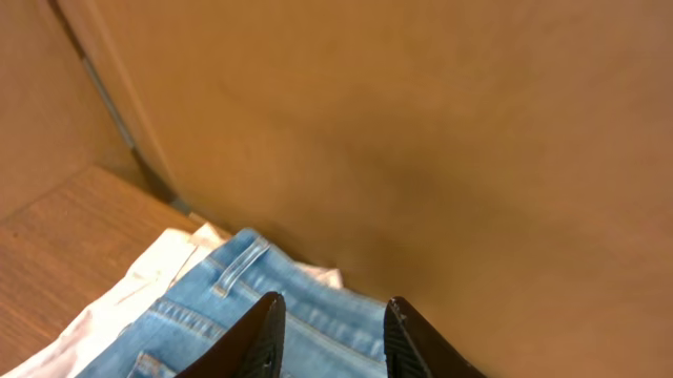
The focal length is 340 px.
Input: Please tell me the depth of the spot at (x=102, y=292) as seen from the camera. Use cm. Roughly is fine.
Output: 33
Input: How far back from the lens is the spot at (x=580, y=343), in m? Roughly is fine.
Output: 0.21
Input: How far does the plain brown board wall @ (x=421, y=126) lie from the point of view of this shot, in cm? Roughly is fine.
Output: 17
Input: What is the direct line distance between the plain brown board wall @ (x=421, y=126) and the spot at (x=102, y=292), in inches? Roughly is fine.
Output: 14
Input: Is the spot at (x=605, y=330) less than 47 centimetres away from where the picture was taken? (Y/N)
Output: Y
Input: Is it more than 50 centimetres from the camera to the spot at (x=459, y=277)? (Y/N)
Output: N
